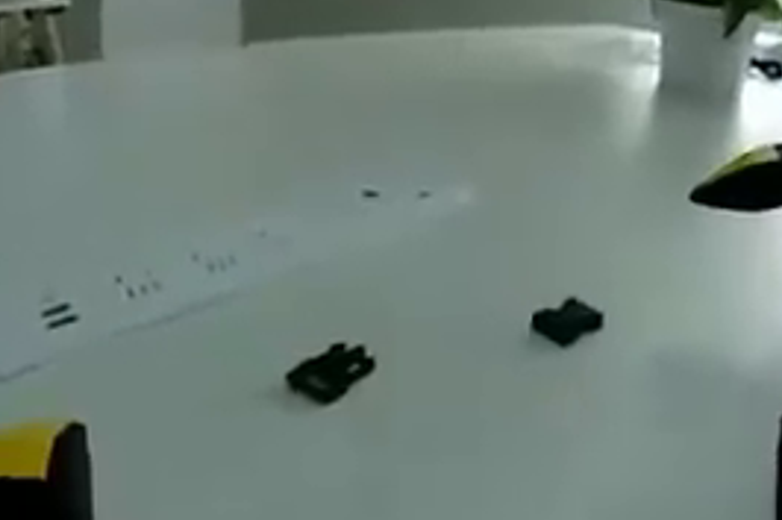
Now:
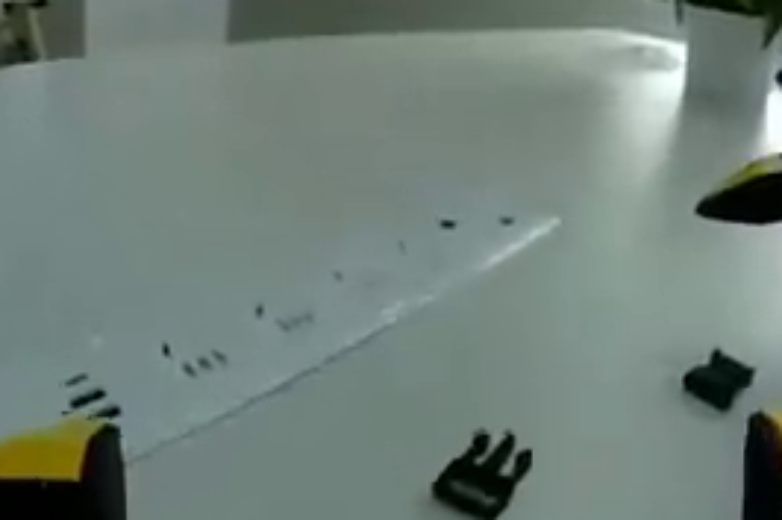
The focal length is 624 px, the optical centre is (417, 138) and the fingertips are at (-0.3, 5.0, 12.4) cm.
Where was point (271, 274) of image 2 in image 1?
[264, 252]
